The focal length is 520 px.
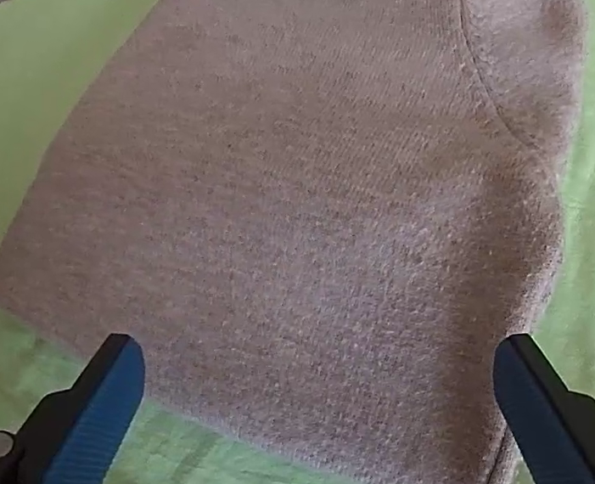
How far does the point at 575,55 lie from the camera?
7.87 inches

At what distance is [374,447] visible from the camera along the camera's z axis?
0.508ft

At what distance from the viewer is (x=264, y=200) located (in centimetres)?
18.7

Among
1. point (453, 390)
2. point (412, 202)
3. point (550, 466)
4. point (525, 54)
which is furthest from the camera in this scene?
point (525, 54)

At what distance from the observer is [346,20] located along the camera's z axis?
225mm

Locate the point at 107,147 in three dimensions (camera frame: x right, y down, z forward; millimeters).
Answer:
(-81, -39, 209)

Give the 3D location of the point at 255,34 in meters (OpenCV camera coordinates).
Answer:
(-0.020, -0.095, 0.226)

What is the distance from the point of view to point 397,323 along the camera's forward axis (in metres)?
0.166

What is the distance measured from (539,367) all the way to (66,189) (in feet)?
0.639

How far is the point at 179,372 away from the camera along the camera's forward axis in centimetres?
17.7

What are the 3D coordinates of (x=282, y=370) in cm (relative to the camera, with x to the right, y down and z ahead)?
(-0.5, 4.3, 17.0)

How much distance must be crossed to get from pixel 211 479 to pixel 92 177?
133 mm

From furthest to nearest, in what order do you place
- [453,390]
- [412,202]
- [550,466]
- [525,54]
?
[525,54]
[412,202]
[453,390]
[550,466]

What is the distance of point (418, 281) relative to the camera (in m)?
0.168

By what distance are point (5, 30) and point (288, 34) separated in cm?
32.6

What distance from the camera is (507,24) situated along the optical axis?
0.212 m

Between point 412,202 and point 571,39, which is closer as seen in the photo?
point 412,202

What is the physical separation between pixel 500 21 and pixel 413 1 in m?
0.043

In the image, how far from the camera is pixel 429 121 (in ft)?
0.625

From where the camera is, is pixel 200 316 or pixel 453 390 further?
pixel 200 316

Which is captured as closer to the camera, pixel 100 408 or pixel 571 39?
pixel 100 408

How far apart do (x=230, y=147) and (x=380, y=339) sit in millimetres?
92

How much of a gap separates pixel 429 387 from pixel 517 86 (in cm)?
12.5
